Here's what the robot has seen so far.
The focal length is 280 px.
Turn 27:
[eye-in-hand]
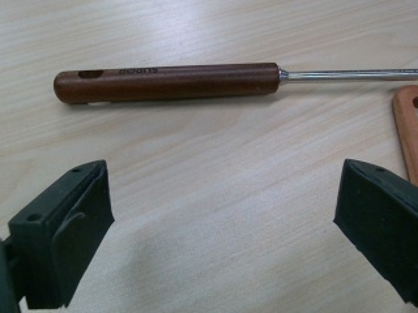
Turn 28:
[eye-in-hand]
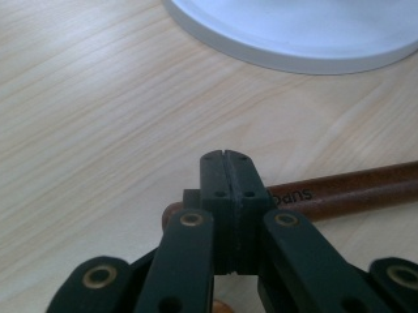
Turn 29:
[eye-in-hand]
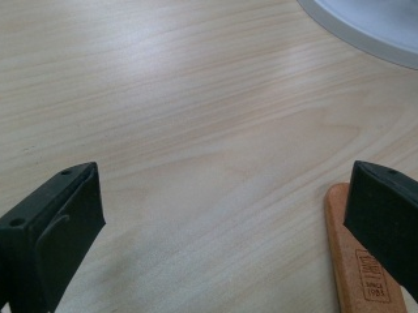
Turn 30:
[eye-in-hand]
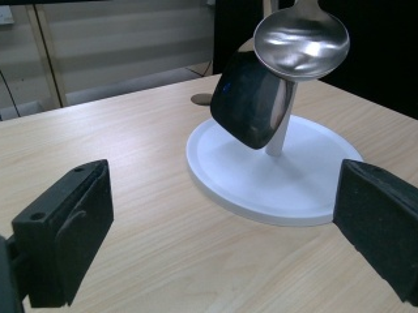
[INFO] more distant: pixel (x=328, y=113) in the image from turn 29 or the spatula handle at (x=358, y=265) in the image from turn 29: pixel (x=328, y=113) in the image from turn 29
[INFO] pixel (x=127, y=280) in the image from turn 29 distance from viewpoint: 11.8 centimetres
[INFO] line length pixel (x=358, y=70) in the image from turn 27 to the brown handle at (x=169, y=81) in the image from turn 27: 11.7 centimetres
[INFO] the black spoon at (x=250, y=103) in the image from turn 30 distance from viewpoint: 26.6 centimetres
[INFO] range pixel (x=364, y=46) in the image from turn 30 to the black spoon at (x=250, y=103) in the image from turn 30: 84.3 centimetres
